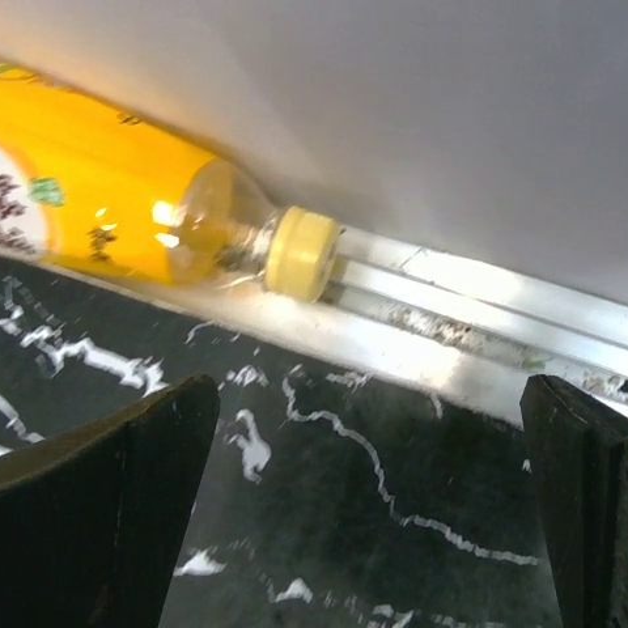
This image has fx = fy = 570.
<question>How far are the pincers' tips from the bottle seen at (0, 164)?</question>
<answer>approximately 133 millimetres</answer>
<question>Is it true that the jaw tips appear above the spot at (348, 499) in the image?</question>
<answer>yes</answer>
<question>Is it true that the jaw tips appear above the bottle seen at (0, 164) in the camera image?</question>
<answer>no</answer>
